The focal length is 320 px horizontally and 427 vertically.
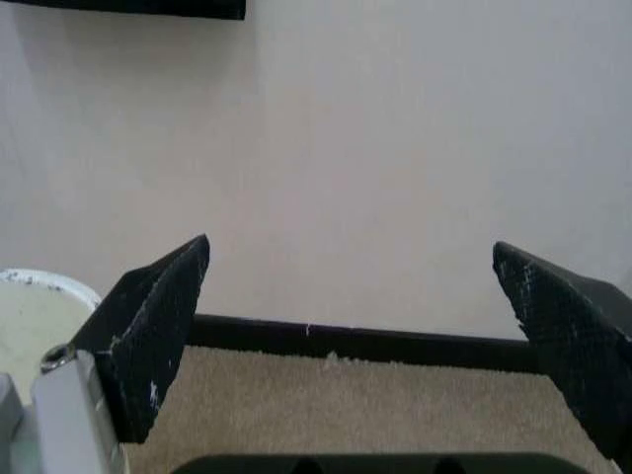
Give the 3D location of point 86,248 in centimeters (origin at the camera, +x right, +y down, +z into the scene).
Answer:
(-37.3, 1.0, 52.1)

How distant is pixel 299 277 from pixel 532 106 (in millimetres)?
380

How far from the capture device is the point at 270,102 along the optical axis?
1.403 ft

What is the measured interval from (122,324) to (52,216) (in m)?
0.57

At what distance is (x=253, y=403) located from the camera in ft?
1.67

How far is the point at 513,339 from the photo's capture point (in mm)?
557

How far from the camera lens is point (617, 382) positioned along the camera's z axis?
7.2cm

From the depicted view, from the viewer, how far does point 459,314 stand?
54.1 centimetres

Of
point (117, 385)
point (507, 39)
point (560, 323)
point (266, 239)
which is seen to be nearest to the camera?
point (117, 385)

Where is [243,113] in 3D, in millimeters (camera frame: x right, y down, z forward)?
(-93, -131, 435)

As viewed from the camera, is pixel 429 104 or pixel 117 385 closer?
pixel 117 385

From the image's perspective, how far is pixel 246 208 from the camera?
0.49 meters

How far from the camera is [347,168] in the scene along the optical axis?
45.6 cm

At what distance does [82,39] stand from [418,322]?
587mm

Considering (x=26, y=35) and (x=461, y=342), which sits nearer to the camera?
(x=26, y=35)

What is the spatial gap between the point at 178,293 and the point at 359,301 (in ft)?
1.53

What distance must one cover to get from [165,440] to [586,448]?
0.64 metres

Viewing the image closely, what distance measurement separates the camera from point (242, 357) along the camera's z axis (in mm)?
562

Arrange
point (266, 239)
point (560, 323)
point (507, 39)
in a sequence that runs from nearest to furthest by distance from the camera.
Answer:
point (560, 323) → point (507, 39) → point (266, 239)

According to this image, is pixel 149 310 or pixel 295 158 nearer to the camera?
pixel 149 310

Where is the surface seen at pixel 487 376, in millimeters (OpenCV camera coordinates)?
(307, 178, 547)

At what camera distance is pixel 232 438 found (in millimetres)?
474

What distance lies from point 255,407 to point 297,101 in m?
0.35
